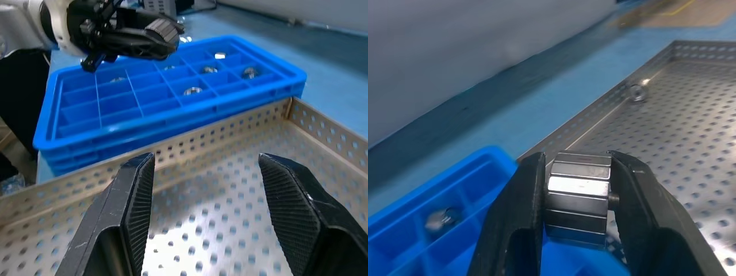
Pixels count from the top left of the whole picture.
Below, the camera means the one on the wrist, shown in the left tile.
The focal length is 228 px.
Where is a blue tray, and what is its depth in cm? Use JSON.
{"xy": [172, 131], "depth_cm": 27.6}
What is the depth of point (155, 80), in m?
0.395
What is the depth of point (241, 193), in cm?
24.4
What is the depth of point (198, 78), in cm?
37.0
